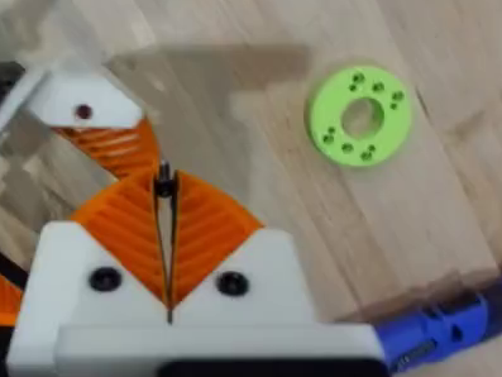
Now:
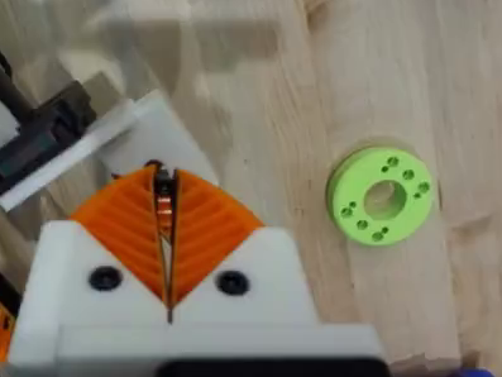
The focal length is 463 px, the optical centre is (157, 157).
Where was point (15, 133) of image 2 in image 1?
out of view
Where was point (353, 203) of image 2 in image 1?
[331, 128]
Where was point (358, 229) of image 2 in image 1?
[345, 153]
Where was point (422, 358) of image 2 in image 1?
[456, 275]
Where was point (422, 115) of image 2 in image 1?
[379, 27]
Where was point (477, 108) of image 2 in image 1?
[433, 6]
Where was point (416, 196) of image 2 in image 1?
[393, 107]
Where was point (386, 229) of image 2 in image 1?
[372, 147]
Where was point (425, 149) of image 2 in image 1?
[391, 59]
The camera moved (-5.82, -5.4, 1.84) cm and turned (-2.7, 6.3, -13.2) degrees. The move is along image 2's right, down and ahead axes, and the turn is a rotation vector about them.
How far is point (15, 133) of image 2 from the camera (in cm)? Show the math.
Same point in image 1: out of view, so can't triangulate
Depth ≈ 19.8 cm
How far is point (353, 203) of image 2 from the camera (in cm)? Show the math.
Same point in image 1: (331, 128)
Lens distortion: small
Corrected for the turn = (331, 128) rotated by (2.7, -6.3, 13.2) degrees = (280, 141)
Disparity in x = 280 − 353 = -73 px
Pixels from centre = 280 − 157 = 123 px
Depth = (focal length × move right − pixels from centre × move ahead) ÷ disparity = (463 × (-5.82) − 123 × 1.84) ÷ (-73) = (-2694.66 − 226.32) ÷ (-73) = -2920.98 ÷ (-73) = 40.0 cm
